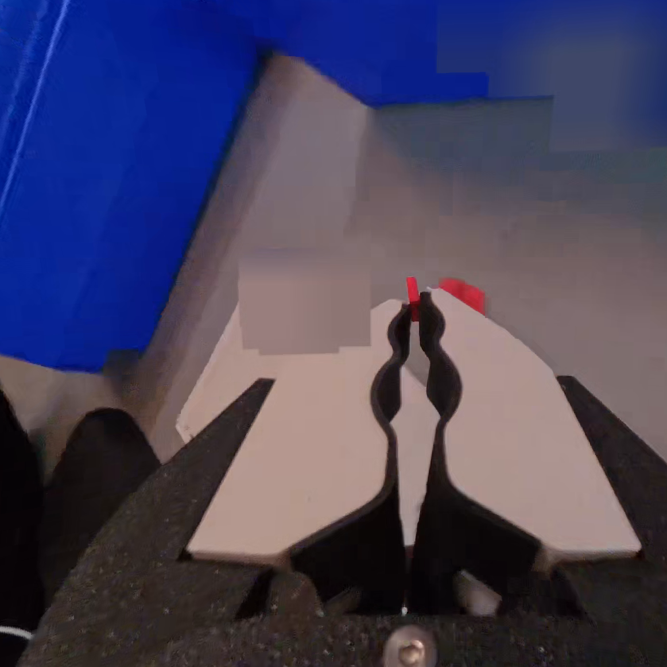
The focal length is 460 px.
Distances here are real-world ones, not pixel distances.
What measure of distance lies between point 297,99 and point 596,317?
0.785ft

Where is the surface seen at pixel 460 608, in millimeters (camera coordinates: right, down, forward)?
(42, 87, 141)

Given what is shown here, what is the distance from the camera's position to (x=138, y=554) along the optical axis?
70 millimetres

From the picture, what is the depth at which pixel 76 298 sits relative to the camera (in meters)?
0.324

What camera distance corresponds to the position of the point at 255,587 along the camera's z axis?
0.206ft

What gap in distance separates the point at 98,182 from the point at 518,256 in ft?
0.820

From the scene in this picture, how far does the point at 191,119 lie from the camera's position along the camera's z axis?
32.0 centimetres

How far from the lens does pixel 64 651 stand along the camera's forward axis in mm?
60

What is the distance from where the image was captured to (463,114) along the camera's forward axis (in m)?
0.208

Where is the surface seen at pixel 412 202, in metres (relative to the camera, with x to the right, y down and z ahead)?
(0.041, -0.063, 0.219)

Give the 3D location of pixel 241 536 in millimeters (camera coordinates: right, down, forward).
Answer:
(-12, 29, 69)

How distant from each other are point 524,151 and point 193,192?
236 millimetres

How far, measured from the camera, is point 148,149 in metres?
0.313

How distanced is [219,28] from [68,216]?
5.74 inches

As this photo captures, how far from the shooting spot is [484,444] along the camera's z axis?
0.076 metres

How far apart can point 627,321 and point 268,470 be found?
0.421 feet

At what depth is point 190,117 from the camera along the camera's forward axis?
1.049 ft
